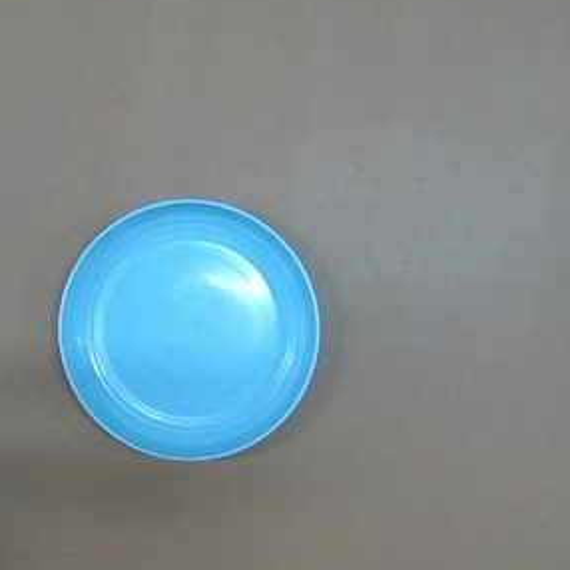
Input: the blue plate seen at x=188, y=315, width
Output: About 19.5 cm
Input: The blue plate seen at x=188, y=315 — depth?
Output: About 59.9 cm
